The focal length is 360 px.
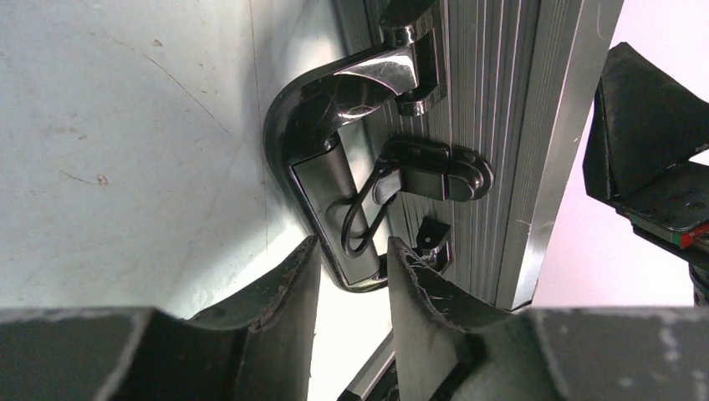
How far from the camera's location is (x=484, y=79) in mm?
126

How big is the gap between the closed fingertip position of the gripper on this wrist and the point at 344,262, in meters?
0.03

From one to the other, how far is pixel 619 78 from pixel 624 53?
0.45 inches

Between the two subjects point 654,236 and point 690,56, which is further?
point 690,56

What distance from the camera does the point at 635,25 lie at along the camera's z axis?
419 mm

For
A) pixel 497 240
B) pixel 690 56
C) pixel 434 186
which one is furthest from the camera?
pixel 690 56

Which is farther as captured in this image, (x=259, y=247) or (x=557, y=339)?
(x=259, y=247)

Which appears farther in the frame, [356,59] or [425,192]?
[425,192]

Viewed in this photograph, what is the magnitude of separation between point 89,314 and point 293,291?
57 mm

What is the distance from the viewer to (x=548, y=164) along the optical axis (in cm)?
14.0

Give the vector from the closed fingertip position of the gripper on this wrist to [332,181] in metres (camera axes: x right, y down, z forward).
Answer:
(-0.008, -0.025, -0.012)

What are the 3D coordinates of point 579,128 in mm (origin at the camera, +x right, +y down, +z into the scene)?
(83, -28, 133)

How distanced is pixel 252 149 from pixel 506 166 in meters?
0.10

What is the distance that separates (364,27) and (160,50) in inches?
2.84

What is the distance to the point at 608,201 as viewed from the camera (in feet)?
0.65

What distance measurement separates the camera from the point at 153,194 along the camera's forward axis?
0.325 feet

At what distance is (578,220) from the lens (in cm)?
51.0

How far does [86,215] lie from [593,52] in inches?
5.83

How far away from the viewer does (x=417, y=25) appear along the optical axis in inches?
4.30

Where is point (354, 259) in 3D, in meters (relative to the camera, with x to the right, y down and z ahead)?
(-0.001, 0.028, 0.173)

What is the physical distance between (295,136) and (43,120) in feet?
0.21

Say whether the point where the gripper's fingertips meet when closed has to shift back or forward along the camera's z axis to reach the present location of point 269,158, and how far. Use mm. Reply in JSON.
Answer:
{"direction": "back", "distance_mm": 25}

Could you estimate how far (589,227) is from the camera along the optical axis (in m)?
0.51

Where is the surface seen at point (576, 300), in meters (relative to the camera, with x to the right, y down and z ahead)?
(0.335, 0.150, 0.542)

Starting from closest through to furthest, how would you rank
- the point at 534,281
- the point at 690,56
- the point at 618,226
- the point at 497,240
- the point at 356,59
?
1. the point at 356,59
2. the point at 497,240
3. the point at 534,281
4. the point at 690,56
5. the point at 618,226

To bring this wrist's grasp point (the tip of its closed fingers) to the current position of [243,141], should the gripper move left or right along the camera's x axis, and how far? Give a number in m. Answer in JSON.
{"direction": "left", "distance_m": 0.037}

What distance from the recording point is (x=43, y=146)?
0.248 ft
